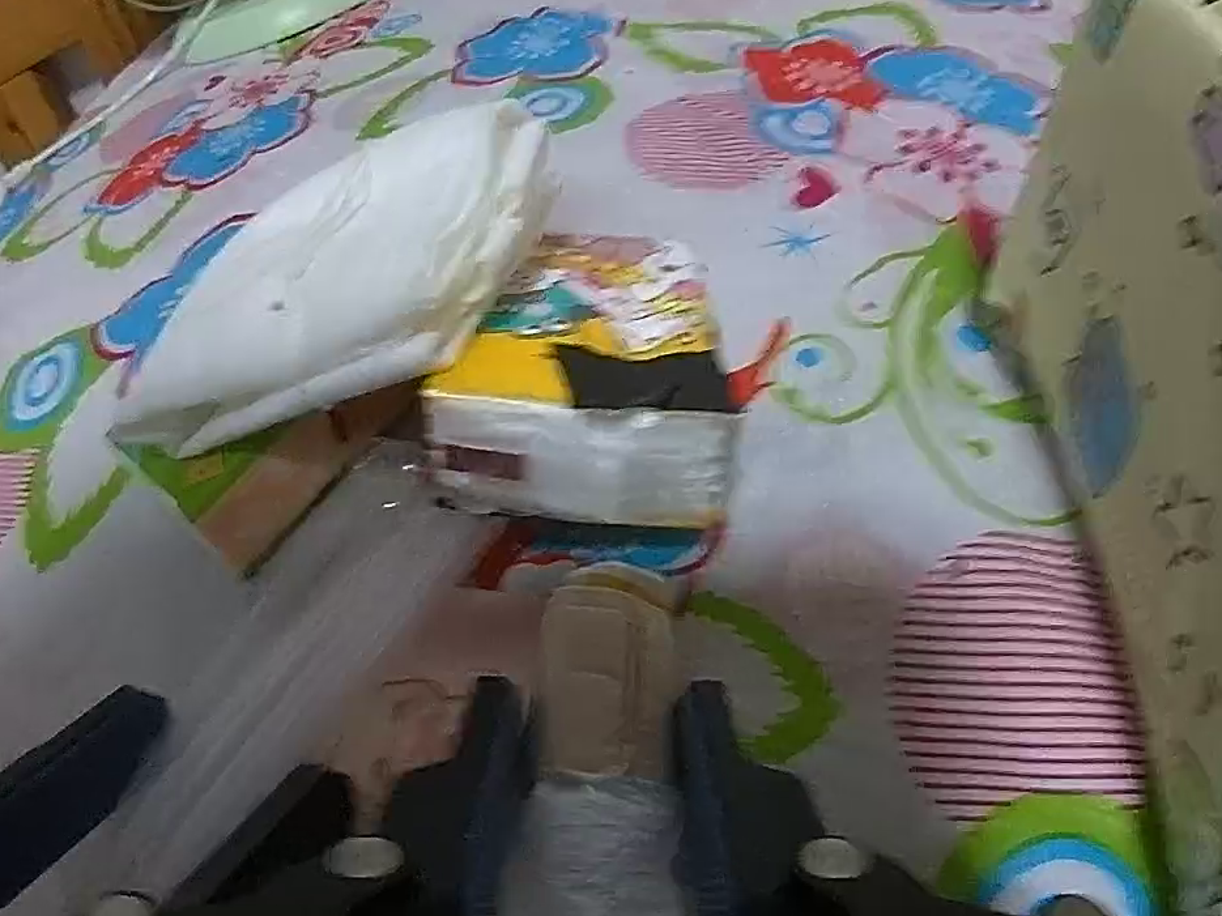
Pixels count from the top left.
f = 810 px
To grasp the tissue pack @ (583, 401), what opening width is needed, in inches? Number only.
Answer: 1.8
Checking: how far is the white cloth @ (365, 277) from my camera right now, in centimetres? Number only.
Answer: 12.9
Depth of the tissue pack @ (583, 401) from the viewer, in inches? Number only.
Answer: 4.7
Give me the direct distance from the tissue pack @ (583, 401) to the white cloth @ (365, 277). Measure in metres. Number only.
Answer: 0.044
